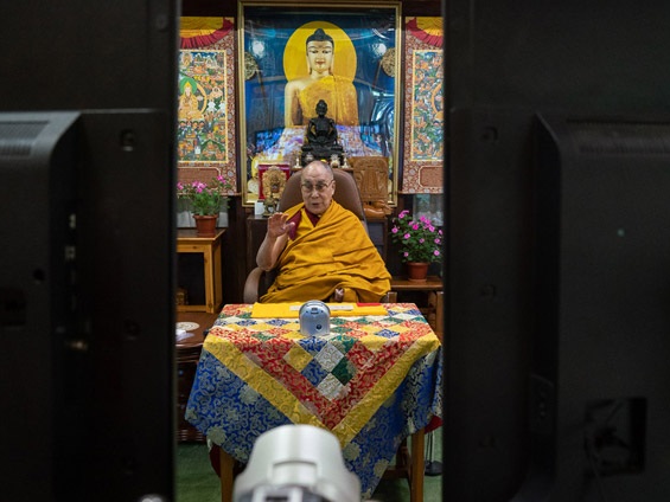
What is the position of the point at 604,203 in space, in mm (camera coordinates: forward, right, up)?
(493, 190, 34)

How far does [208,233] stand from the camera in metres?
4.41

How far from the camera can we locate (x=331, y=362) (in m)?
2.14

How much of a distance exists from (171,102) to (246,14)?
167 inches

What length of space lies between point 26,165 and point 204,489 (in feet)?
7.09

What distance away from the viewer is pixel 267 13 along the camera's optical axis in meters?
4.48

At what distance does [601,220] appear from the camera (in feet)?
1.62

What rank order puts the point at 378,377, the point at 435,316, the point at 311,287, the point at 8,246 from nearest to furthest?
the point at 8,246
the point at 378,377
the point at 311,287
the point at 435,316

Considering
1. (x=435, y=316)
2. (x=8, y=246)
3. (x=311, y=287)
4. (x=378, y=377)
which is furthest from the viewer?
(x=435, y=316)

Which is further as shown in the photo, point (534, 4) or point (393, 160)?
point (393, 160)

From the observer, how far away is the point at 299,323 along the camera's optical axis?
90.9 inches

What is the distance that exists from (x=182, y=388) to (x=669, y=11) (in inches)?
98.9

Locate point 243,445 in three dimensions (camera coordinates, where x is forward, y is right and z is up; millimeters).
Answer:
(2117, -276, -589)

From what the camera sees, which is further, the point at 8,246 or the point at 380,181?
the point at 380,181

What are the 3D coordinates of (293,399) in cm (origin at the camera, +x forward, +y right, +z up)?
(212, -13, -45)

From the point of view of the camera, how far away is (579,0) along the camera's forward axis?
20.6 inches

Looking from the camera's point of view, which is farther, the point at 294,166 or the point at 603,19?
the point at 294,166

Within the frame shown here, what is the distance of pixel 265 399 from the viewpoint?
2.11 metres

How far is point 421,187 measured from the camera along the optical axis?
468cm

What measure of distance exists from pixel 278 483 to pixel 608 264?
275 millimetres

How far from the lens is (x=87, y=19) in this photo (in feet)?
1.71

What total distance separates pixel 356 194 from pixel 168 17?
9.64 feet

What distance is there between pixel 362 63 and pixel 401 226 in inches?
43.0
